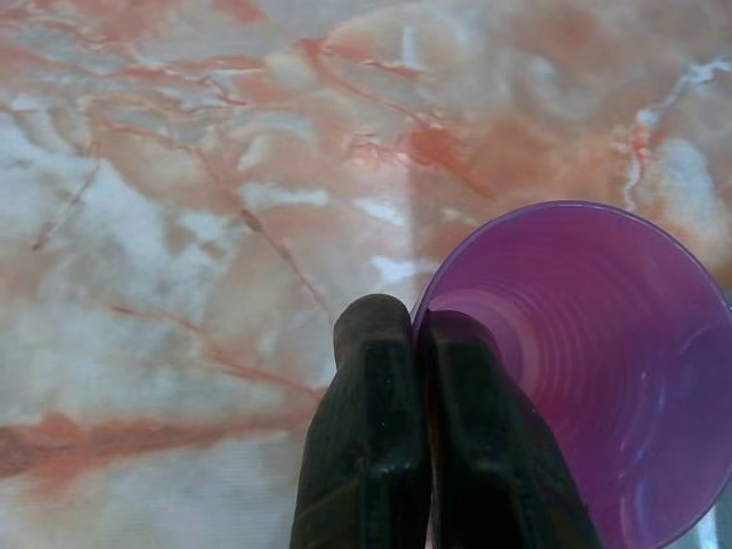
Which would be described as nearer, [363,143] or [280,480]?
[280,480]

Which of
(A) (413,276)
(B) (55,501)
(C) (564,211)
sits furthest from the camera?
(A) (413,276)

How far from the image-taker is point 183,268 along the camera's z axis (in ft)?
0.597

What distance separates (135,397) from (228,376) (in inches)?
1.27

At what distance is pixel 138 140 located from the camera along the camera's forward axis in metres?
0.202

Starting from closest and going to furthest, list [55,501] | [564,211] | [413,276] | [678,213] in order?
[564,211] < [55,501] < [413,276] < [678,213]

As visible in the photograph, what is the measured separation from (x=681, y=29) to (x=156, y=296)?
337 mm

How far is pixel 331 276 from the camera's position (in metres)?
0.189

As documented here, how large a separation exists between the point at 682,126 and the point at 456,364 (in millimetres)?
258

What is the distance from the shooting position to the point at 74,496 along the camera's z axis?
148 millimetres

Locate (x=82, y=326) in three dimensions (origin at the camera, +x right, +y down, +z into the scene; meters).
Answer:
(-0.106, 0.021, 0.168)

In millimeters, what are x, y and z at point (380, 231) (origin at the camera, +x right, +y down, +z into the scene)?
(5, -17, 200)

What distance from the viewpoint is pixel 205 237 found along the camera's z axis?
188 mm

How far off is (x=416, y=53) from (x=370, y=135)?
63 millimetres

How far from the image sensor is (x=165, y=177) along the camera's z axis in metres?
0.196

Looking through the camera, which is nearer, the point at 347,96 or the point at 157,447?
the point at 157,447

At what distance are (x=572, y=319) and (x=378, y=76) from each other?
16.1 cm

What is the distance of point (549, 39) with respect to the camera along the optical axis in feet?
0.865

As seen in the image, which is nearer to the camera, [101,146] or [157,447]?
[157,447]

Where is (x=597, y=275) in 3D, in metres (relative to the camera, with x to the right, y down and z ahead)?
(0.060, 0.002, 0.119)

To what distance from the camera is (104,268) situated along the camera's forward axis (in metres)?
0.178

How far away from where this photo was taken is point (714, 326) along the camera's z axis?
10.2 centimetres

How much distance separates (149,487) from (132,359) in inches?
1.76
